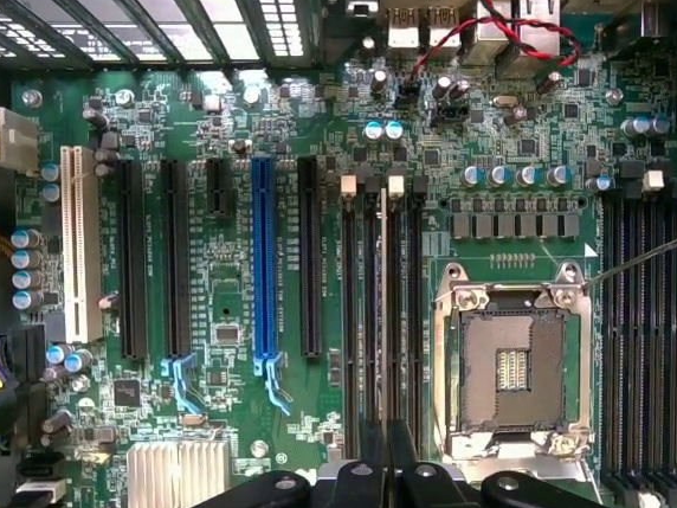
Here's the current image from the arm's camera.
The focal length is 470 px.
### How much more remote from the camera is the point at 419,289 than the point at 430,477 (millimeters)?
approximately 119 mm

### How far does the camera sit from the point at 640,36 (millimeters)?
approximately 194 mm

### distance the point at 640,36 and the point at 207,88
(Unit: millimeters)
approximately 191 mm

